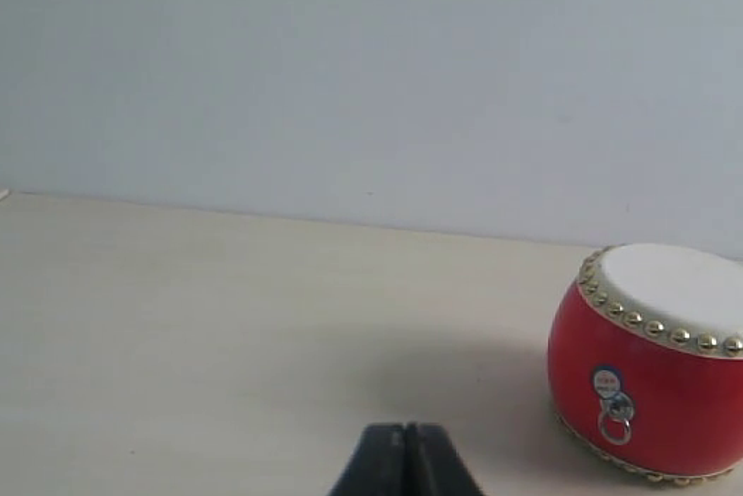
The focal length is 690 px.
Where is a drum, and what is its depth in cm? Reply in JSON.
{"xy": [671, 342], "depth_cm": 36.3}
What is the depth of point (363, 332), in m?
0.52
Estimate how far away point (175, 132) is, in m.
0.64
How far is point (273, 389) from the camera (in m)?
0.45
